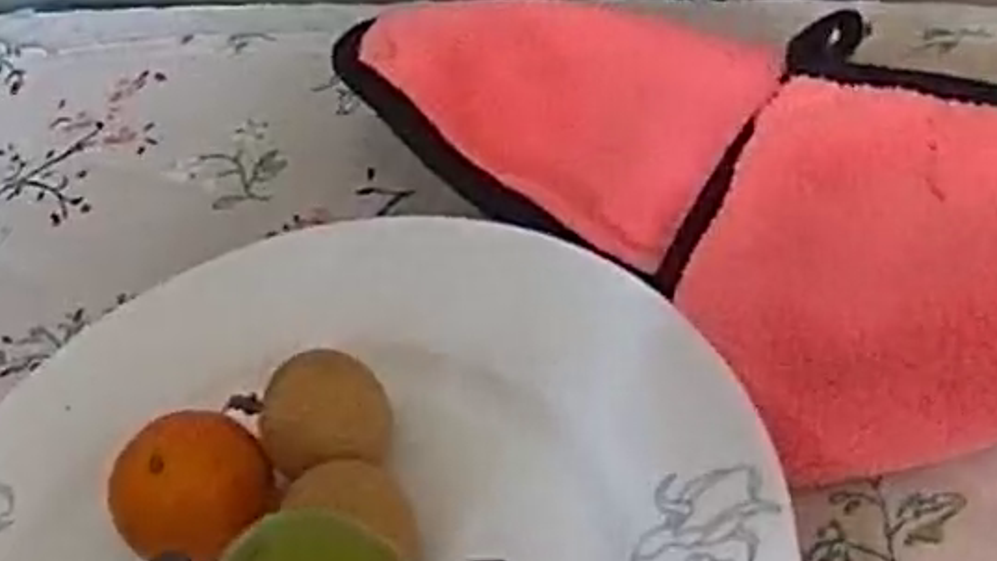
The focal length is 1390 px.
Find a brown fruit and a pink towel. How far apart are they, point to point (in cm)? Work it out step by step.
Brown fruit: at (323, 404), depth: about 26.9 cm
Pink towel: at (921, 268), depth: about 22.5 cm
Difference across the image: about 10.7 cm
Depth difference = 26.9 - 22.5 = 4.4 cm
Straight-line distance = sqrt(difference across the image^2 + depth difference^2) = sqrt(10.7^2 + 4.4^2) = 11.6 cm
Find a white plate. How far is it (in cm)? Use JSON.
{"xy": [572, 437], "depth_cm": 25.8}
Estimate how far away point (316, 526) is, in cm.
14.3
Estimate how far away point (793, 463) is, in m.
0.235
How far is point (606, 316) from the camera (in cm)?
26.6
